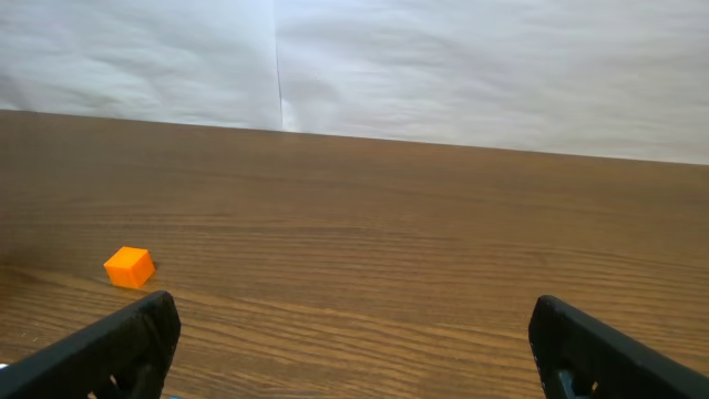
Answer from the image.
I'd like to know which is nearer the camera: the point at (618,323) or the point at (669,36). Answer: the point at (618,323)
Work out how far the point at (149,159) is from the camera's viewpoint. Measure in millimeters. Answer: 555 mm
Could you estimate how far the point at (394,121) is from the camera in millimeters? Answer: 617 mm
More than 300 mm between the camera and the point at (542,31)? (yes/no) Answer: yes
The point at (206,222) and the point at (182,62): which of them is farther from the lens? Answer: the point at (182,62)
